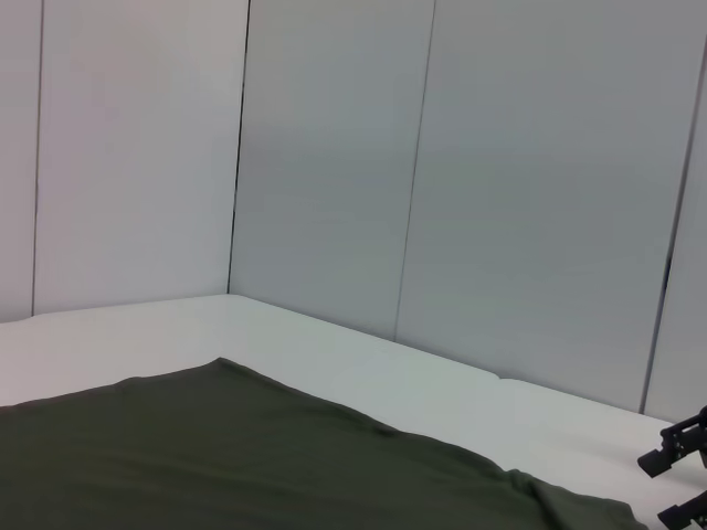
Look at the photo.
Query: How far away does the point at column 665, row 133 sit from the point where this was shot? No need to be exact. Tell me briefly.
Result: Its depth is about 81 cm.
Query: Hey, which is nearer the camera, the point at column 508, row 389 or the point at column 383, row 485? Tell me briefly.
Result: The point at column 383, row 485 is closer.
Query: What's the camera's distance to the point at column 77, row 313? No need to be exact. Tell me briefly.
Result: Estimated at 101 cm.
Query: Determine whether the point at column 325, row 277 is positioned at a distance of less than 200 cm from the camera. (yes/no)
Result: yes
Query: Depth to the point at column 38, row 417, please. No need to be exact. Tell me briefly.
Result: Its depth is about 63 cm.
Query: Along the viewing direction, how far away is the point at column 28, row 438? No need to be exact. Tell me briefly.
Result: 59 cm, roughly.
Query: Please determine how far apart the point at column 383, row 485 and the point at column 665, row 133 are. No need to be exact. Tell me briefly.
Result: Just about 54 cm.
Query: How much is the distance from the point at column 325, row 277 to the point at column 38, row 417? No need to be exact. Tell me briefly.
Result: That's roughly 58 cm.
